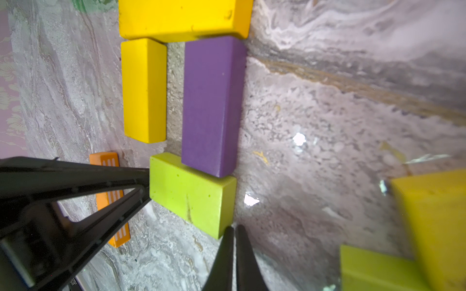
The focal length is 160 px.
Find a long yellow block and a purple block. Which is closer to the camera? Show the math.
Long yellow block: pixel (143, 52), depth ≈ 9.9 cm
Purple block: pixel (214, 57), depth ≈ 7.4 cm
Depths: 7.4 < 9.9
Closer: purple block
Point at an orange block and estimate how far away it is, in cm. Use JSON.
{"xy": [105, 158], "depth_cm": 15.4}
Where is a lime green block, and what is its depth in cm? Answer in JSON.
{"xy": [198, 195], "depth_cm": 9.1}
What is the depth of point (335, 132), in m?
0.067
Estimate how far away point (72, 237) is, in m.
0.104
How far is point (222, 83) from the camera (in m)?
0.073
